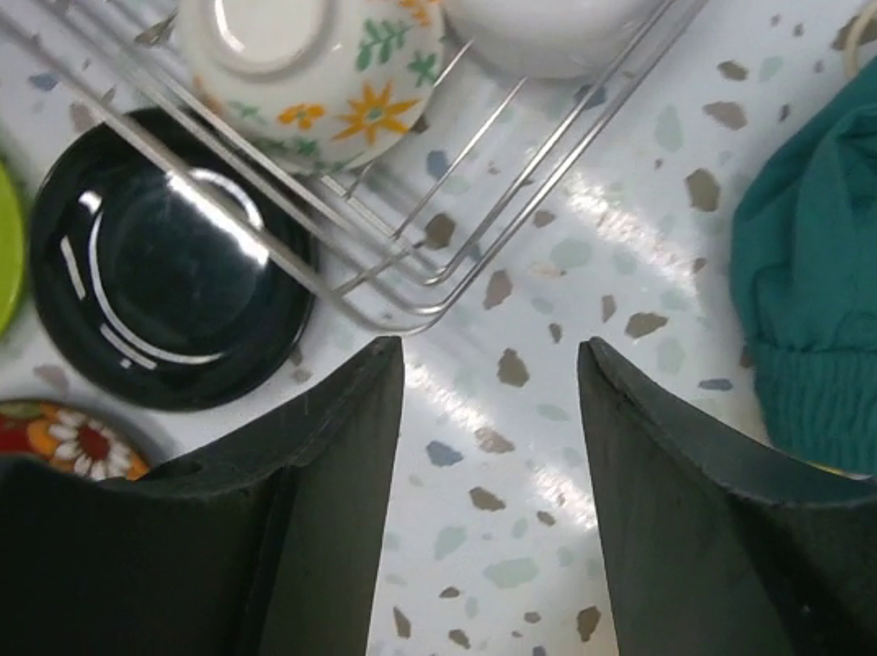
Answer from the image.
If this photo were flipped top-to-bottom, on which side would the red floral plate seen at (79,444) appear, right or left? Left
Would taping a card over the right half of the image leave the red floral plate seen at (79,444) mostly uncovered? Yes
